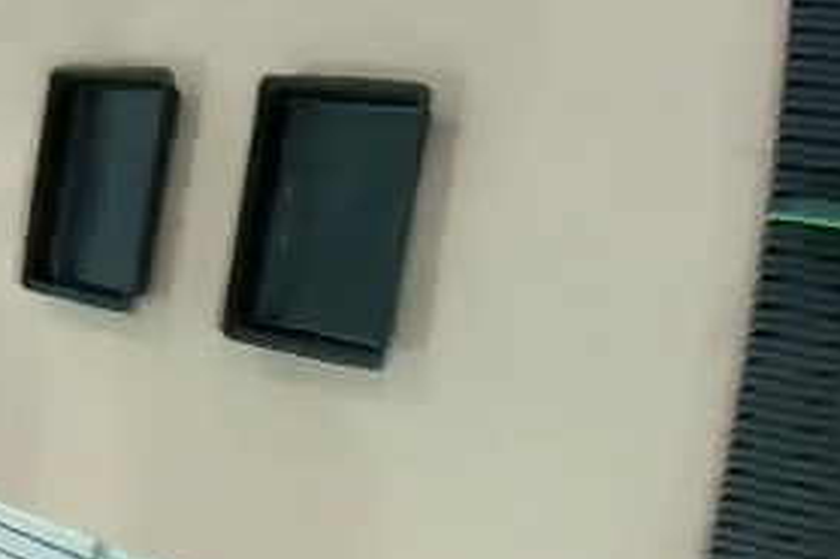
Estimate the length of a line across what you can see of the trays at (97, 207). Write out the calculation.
Actual size ≈ 18.8 cm
Opposite edges: (84, 299), (117, 69)
Size in the image = √((117 - 84)² + (299 - 69)²) = 232 px
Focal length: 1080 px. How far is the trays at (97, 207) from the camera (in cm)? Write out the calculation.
Distance = focal length × actual size / size in the image = 1080 × 18.8 / 232 = 87.5 cm
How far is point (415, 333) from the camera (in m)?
0.72
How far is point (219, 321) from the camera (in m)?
0.80
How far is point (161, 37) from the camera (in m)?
0.82
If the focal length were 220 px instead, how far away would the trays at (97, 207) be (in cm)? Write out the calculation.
Distance = focal length × actual size / size in the image = 220 × 18.8 / 232 = 17.8 cm
